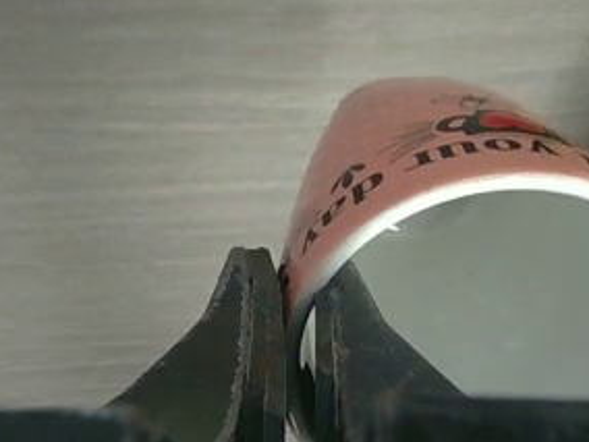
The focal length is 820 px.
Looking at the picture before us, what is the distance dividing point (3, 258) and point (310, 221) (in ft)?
0.758

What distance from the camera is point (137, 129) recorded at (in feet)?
1.038

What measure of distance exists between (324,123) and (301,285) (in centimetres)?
21.0

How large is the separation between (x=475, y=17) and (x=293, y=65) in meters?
0.074

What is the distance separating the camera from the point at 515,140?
12.5 centimetres

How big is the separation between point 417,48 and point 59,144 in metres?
0.145

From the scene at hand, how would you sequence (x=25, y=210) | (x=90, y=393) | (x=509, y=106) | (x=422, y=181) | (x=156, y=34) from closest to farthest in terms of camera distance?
1. (x=422, y=181)
2. (x=509, y=106)
3. (x=156, y=34)
4. (x=25, y=210)
5. (x=90, y=393)

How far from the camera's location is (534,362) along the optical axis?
162mm

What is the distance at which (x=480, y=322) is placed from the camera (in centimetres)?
17.4

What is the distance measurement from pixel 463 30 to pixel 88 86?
0.482ft

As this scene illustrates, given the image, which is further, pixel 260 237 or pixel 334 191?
pixel 260 237

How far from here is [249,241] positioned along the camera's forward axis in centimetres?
34.1

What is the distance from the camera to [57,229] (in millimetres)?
329

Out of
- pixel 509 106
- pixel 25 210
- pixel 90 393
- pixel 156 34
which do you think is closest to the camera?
pixel 509 106

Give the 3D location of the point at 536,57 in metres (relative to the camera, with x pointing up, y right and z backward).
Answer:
(0.066, 0.098, -0.323)

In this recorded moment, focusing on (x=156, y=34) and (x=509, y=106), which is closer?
(x=509, y=106)

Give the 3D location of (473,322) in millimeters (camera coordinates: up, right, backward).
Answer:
(-22, 38, -175)

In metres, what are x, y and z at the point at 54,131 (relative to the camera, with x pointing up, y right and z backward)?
(0.034, -0.092, -0.313)

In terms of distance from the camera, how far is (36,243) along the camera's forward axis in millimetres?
330

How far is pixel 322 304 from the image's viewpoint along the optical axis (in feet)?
0.375

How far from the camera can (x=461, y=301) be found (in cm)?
17.9

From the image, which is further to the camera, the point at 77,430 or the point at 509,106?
the point at 509,106
